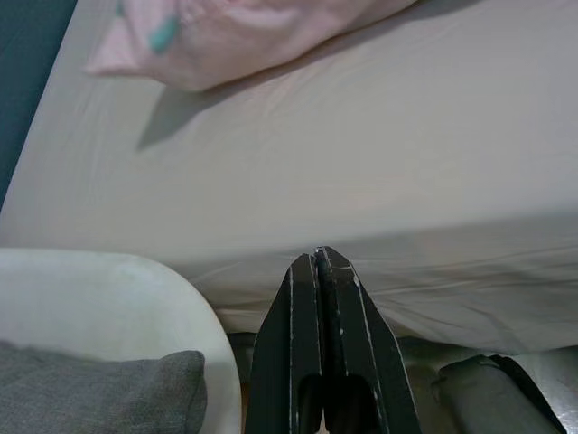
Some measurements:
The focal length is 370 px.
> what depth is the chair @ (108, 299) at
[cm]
29.7 centimeters.
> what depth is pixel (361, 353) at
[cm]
6.7 centimeters.
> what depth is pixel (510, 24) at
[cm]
26.7 centimeters.
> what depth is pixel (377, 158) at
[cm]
26.0 centimeters.
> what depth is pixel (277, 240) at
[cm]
27.0 centimeters.
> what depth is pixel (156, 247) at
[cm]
31.5 centimeters.
